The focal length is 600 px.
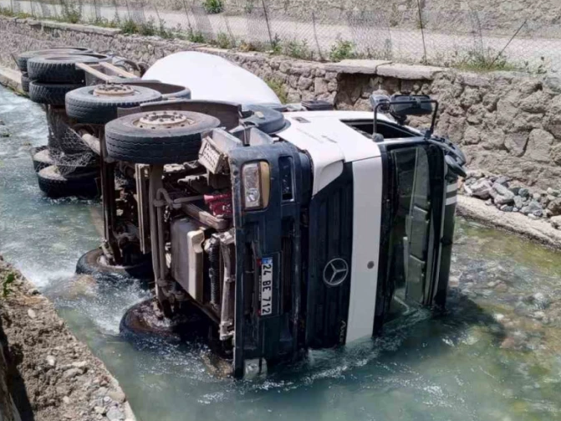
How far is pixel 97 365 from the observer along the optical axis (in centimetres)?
387

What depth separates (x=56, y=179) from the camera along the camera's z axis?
8.19 metres

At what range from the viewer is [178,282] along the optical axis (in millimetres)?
4667

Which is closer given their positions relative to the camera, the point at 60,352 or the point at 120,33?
the point at 60,352

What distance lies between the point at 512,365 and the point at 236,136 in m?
2.70

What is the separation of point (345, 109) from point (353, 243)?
5379 mm

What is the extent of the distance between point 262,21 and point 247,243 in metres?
11.4

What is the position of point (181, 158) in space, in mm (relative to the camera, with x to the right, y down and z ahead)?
(-714, -375, 4349)

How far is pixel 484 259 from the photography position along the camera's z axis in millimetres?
6196

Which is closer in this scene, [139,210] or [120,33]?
[139,210]

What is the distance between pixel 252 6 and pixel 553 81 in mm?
11382

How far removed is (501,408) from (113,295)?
3.48 metres

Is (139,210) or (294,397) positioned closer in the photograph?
(294,397)

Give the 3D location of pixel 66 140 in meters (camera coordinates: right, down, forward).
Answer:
(-2.95, -0.97, 8.28)

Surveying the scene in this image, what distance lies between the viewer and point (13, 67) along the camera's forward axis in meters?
20.6

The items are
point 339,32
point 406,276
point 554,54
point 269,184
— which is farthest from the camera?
point 339,32

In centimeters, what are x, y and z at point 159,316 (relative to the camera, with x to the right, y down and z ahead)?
(-103, 90, 513)

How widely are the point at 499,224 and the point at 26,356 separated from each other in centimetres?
518

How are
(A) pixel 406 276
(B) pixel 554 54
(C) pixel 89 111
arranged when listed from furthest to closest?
(B) pixel 554 54
(C) pixel 89 111
(A) pixel 406 276

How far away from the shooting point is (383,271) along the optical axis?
14.1 feet

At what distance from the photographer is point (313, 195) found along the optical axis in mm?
3920

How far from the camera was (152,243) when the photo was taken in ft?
15.7

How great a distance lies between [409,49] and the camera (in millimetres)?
9824
